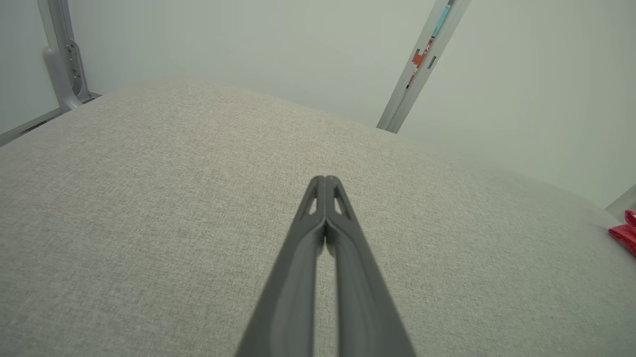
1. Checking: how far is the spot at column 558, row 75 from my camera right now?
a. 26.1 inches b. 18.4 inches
a. 26.1 inches
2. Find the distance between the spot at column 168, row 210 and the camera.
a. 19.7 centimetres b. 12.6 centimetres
a. 19.7 centimetres
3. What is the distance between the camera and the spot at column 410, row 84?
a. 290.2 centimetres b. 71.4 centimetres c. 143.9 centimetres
b. 71.4 centimetres
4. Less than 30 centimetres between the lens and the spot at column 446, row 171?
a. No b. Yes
a. No
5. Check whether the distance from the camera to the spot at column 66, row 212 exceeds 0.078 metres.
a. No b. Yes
b. Yes
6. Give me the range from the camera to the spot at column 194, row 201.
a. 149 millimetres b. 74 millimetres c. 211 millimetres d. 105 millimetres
c. 211 millimetres
